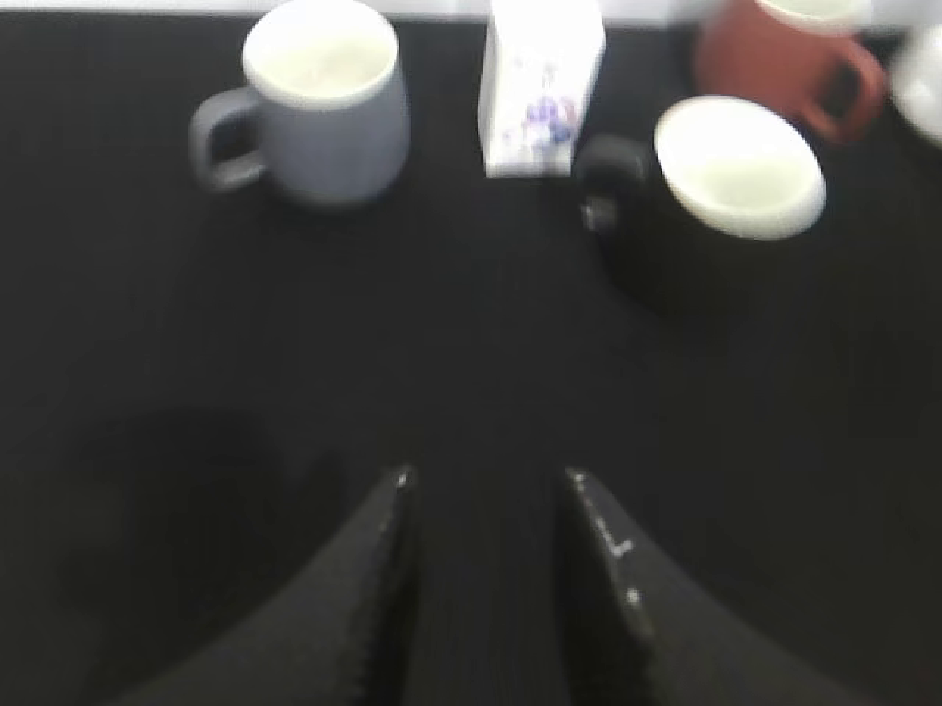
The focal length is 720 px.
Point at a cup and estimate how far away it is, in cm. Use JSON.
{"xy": [721, 193], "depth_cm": 36.5}
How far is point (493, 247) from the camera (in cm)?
42.7
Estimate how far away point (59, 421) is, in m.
0.351
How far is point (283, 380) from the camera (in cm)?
37.2
